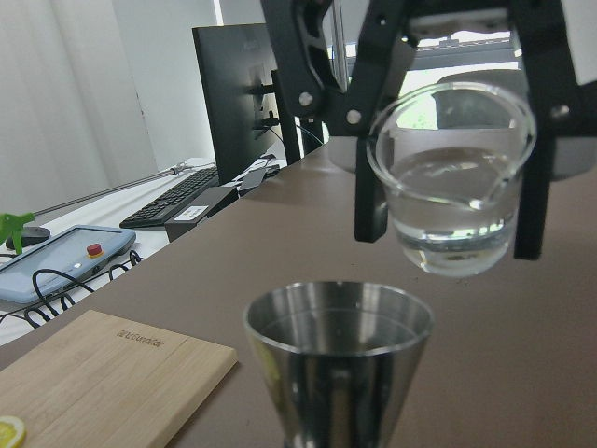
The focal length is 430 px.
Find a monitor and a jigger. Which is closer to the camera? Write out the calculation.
Monitor: at (235, 55), depth ≈ 98.5 cm
Jigger: at (320, 357), depth ≈ 21.0 cm
Depths: 21.0 < 98.5
Closer: jigger
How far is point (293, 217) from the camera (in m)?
0.810
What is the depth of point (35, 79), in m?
2.326
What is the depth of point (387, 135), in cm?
18.4
